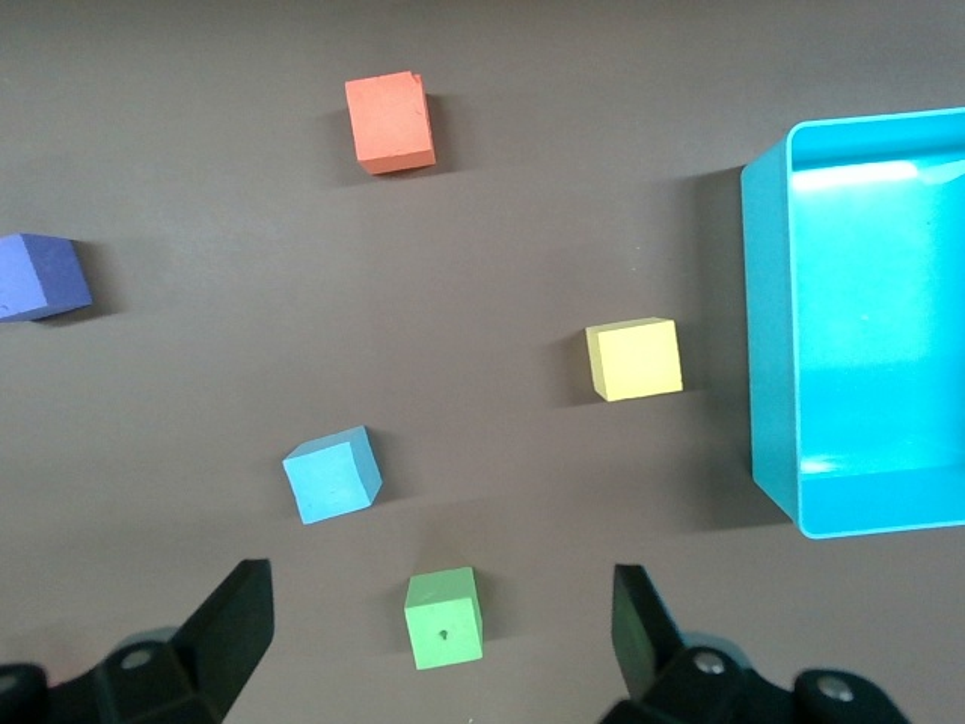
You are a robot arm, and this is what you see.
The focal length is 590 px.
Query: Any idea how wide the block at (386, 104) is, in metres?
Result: ~0.061 m
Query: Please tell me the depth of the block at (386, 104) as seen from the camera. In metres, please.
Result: ~0.457 m
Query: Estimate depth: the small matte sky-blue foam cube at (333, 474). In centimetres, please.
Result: ~49.4 cm
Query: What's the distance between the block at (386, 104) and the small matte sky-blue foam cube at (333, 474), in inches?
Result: ~12.0 in
